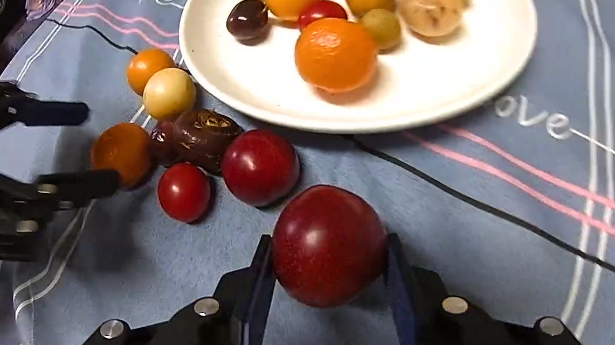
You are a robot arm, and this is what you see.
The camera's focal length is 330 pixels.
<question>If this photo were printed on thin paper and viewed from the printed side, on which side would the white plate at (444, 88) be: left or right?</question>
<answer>right</answer>
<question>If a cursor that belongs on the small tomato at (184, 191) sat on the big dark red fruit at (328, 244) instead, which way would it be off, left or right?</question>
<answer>right</answer>
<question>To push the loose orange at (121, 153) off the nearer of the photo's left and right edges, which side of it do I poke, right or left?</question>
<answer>right</answer>
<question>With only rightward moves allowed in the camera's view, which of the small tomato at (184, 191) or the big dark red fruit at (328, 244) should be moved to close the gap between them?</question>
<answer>the small tomato</answer>
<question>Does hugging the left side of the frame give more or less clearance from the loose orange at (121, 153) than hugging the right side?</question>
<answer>less</answer>
